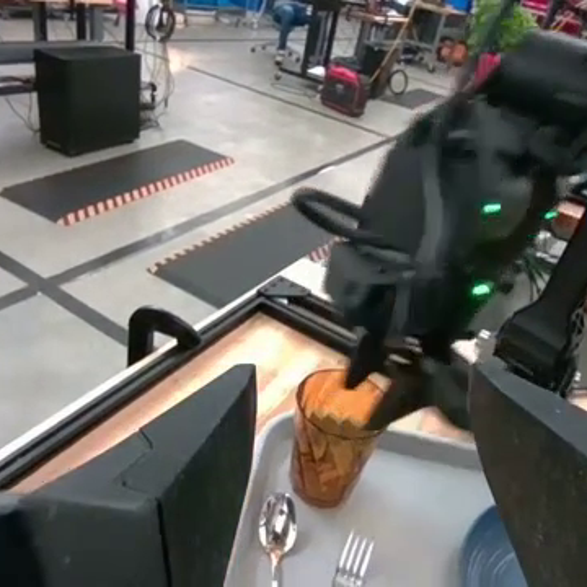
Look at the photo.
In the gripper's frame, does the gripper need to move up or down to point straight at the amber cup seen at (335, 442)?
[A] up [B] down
B
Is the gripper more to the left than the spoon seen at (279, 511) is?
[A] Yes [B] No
B
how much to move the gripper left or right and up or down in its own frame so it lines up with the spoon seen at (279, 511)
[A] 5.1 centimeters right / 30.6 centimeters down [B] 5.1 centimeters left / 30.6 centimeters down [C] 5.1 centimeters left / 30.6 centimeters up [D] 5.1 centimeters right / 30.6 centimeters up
B
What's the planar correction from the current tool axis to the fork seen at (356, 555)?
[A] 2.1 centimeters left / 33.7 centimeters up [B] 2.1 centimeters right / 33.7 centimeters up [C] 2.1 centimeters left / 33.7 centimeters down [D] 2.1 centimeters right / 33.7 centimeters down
D
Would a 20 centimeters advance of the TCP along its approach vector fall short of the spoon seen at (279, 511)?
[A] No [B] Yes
B
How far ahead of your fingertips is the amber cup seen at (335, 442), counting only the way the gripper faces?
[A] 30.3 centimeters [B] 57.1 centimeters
A
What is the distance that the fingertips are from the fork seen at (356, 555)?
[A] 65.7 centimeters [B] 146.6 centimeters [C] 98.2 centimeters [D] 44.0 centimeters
D
